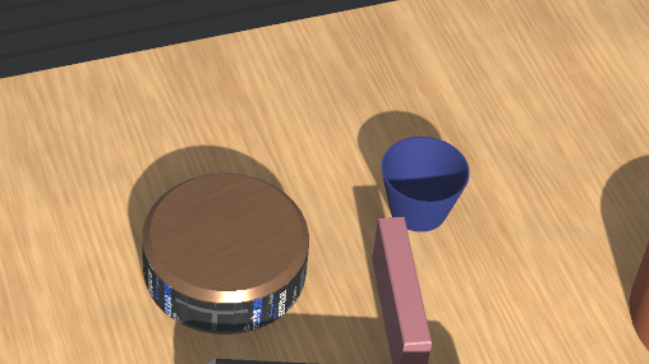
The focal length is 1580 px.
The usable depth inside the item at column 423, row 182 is 3 centimeters.
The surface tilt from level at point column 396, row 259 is 0 degrees.
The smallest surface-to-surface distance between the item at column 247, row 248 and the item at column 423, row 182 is 5 centimeters.
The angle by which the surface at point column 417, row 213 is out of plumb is 13 degrees.
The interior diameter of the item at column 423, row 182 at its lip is 5 centimeters.
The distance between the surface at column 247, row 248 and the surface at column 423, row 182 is 13 centimeters.
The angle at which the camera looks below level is 49 degrees.
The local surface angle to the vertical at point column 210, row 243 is 90 degrees.
